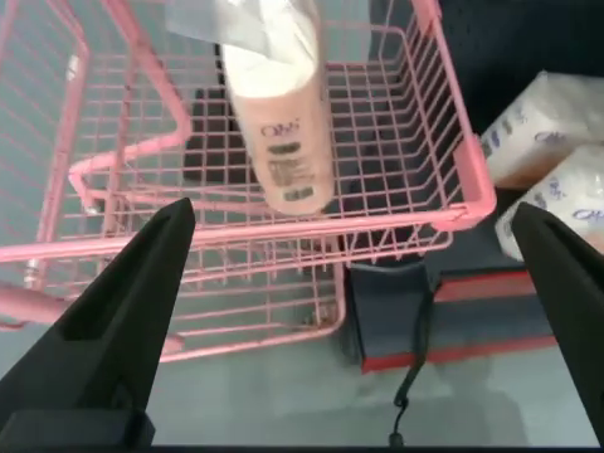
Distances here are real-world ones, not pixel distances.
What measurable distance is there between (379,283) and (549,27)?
0.56 meters

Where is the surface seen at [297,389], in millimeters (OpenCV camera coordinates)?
(-10, 368, 929)

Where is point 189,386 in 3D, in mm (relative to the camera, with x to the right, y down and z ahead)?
(-241, 345, 895)

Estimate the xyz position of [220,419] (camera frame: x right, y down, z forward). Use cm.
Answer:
(-17.3, 41.3, 88.5)

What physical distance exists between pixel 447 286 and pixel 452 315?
1.425ft

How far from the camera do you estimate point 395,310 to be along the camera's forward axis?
893 millimetres

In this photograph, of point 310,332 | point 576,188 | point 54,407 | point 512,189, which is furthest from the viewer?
point 310,332

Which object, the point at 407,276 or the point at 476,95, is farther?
the point at 407,276

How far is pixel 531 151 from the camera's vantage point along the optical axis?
496mm

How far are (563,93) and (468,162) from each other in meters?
0.21

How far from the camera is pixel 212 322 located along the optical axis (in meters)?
0.91

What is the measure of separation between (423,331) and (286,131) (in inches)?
27.28

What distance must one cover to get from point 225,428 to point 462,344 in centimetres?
54.1

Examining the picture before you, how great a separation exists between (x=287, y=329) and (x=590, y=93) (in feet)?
2.31

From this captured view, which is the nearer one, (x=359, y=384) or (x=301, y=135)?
(x=301, y=135)

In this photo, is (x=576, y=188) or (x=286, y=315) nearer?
(x=576, y=188)

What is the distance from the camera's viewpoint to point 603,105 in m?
0.46

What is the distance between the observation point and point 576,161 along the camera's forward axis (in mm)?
423

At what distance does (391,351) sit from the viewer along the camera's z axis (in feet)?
2.82

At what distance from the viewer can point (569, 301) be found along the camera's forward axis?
0.303 ft

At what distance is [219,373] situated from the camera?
91.3 cm

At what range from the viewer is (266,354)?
0.94 m

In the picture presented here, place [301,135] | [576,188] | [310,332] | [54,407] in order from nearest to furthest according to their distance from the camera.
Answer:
[54,407] → [301,135] → [576,188] → [310,332]
